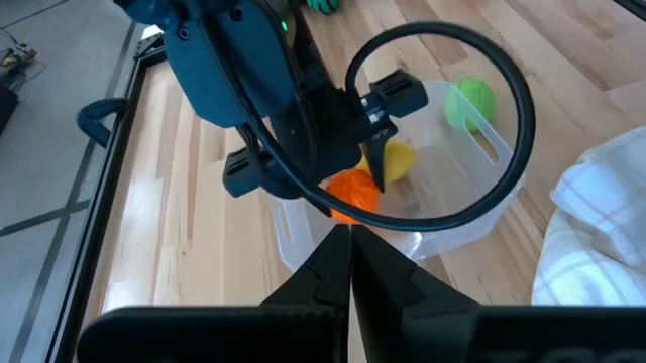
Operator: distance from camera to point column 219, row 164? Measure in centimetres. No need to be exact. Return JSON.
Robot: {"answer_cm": 45}
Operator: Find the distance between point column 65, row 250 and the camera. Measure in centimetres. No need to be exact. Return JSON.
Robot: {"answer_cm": 174}
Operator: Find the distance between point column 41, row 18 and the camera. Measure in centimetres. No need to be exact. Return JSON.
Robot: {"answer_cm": 377}
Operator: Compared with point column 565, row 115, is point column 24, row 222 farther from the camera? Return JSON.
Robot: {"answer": true}
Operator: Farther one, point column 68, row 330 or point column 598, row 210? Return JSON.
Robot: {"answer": "point column 68, row 330"}
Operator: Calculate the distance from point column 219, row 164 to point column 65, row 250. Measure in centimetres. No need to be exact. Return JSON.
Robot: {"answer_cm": 184}
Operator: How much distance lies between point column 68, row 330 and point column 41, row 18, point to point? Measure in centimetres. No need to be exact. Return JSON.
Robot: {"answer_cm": 500}
